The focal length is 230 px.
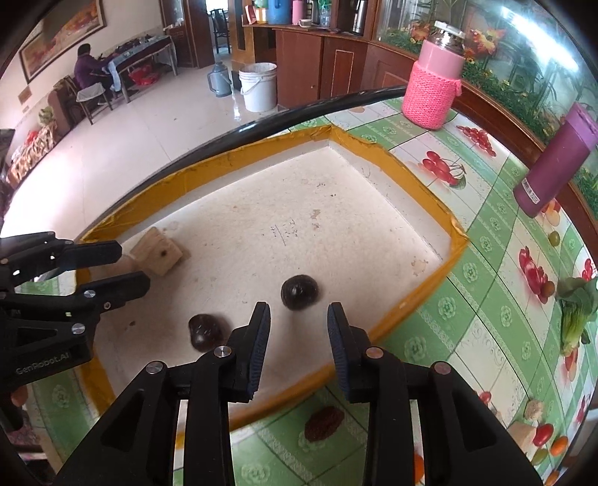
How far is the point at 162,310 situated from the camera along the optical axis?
0.156 meters

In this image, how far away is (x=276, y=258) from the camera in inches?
7.10

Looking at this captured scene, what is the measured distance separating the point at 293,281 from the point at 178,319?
0.095 metres

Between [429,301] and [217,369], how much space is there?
0.553ft

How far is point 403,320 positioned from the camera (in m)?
0.111

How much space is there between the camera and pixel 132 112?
1.840 metres

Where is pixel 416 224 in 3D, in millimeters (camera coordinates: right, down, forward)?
(107, -23, 187)

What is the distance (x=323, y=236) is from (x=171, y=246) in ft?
0.401

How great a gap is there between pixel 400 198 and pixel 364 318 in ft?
0.367

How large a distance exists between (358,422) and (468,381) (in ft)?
0.338

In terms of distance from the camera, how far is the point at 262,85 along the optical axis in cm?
136.7

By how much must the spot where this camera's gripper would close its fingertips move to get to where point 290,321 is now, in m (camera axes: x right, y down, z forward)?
(-0.006, 0.014, 0.028)

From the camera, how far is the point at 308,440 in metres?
0.118

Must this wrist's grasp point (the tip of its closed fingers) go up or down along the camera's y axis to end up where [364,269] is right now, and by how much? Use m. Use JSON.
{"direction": "up", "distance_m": 0.021}

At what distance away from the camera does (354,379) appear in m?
0.064

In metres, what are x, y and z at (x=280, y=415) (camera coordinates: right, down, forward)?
(-0.011, 0.113, 0.127)

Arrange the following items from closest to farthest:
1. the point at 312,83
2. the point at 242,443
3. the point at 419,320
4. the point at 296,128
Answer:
the point at 242,443, the point at 419,320, the point at 296,128, the point at 312,83

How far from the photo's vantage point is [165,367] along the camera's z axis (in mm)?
63

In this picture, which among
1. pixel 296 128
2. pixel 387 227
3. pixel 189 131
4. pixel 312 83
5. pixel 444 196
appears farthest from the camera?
pixel 189 131

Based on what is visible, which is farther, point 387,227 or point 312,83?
point 312,83

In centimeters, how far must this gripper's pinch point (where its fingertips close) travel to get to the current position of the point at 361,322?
5.5

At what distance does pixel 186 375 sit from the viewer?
0.066 metres

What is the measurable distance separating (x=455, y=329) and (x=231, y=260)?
0.197 metres

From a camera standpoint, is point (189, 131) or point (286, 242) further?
point (189, 131)

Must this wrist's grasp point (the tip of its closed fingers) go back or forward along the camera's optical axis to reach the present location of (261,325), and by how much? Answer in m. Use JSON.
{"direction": "back", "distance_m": 0.034}

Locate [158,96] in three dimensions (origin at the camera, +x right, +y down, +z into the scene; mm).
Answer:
(-1704, -1889, 1974)
